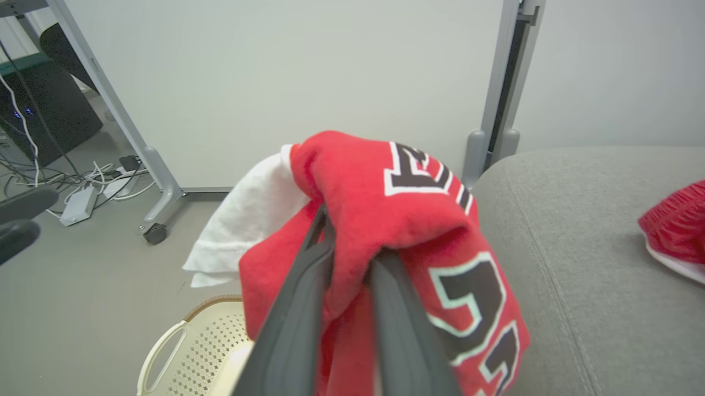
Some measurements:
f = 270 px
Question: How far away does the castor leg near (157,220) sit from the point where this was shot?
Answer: I'd estimate 83.0 centimetres.

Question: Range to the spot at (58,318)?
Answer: Roughly 65.2 centimetres from the viewpoint.

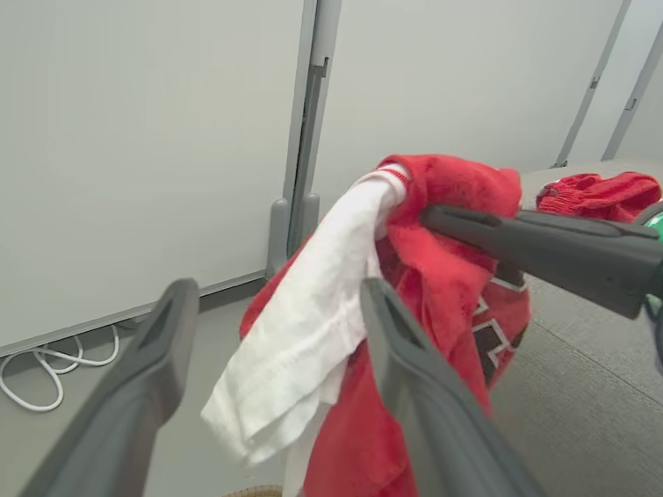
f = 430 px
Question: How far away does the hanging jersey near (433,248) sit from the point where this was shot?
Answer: I'd estimate 16.5 centimetres.

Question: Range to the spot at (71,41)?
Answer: Roughly 50.9 centimetres from the viewpoint.

